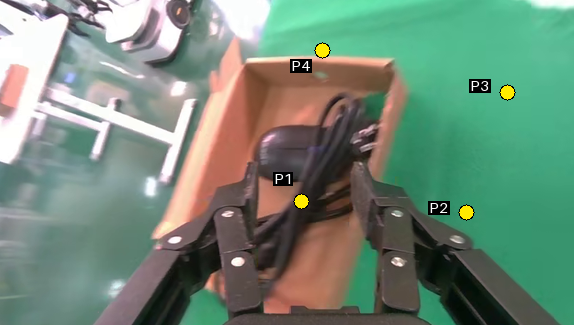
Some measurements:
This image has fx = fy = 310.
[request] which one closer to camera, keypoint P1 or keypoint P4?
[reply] Keypoint P1.
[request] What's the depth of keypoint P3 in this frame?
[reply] 9.4 in.
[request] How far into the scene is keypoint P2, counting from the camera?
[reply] 9.4 in.
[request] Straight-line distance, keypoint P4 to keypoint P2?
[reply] 8.7 in.
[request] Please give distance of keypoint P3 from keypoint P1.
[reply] 7.4 in.
